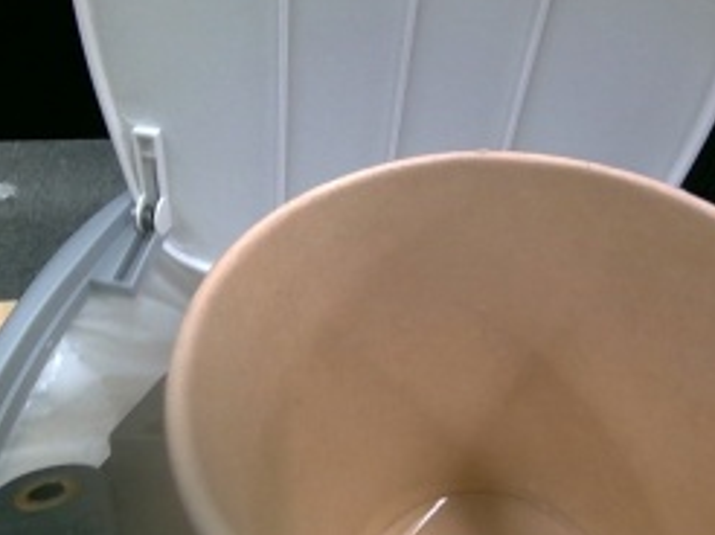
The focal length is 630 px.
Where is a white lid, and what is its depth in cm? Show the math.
Position in the image: (289, 77)
Opposite edges: (108, 119), (713, 119)
Size in pixels = 713 - 108 = 605 px
Actual size ~ 17.1 cm
Depth = focal length * actual size / size in pixels = 630 * 17.1 / 605 = 17.8 cm
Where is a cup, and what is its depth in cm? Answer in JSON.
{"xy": [533, 428], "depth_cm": 14.7}
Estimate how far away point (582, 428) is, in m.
0.136
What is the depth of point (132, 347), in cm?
20.3
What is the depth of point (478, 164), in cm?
9.6
